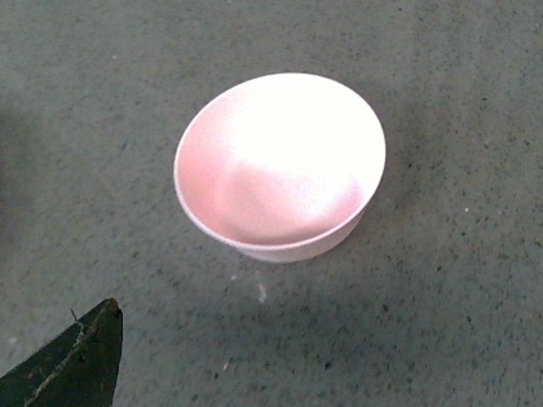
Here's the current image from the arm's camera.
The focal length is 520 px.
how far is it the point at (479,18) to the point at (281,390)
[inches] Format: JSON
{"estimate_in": 12}
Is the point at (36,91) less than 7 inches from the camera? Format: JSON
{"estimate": false}
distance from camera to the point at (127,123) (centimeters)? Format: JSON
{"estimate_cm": 38}
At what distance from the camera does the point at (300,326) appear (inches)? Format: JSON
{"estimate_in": 11}
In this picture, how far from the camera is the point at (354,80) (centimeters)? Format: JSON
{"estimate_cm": 37}
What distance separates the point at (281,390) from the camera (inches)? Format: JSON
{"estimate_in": 10}
